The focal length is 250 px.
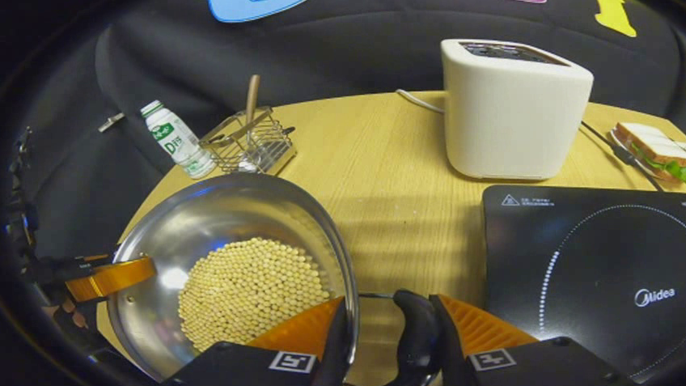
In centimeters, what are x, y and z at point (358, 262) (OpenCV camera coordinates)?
(1.3, 6.9, 20.9)

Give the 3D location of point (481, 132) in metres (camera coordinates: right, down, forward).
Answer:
(0.118, -0.065, 0.184)

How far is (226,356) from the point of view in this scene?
0.060 m

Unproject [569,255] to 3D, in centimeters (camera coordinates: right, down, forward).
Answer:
(15.3, 4.5, 10.6)

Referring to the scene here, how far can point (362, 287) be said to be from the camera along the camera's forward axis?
0.624 feet

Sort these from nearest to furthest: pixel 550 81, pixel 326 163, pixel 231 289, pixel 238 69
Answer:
pixel 550 81, pixel 231 289, pixel 326 163, pixel 238 69

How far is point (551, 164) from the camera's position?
17.2 centimetres

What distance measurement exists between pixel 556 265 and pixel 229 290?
0.274 meters

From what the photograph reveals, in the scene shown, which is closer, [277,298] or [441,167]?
[277,298]

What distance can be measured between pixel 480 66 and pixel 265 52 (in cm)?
68.5

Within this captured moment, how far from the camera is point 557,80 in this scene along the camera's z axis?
0.354 ft

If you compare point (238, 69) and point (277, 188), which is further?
point (238, 69)

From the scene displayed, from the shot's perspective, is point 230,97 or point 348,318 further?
point 230,97

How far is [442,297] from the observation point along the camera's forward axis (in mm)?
118

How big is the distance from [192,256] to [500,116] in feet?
1.132

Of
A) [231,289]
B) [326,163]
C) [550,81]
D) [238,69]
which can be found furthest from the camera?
[238,69]

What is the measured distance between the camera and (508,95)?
0.140m

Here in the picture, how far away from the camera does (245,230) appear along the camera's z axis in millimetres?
232

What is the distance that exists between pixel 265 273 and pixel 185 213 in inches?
4.91

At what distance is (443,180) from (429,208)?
44 mm

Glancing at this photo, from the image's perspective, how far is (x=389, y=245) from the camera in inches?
8.31

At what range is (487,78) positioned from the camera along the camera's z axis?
0.461 ft

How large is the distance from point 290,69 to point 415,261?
0.685m
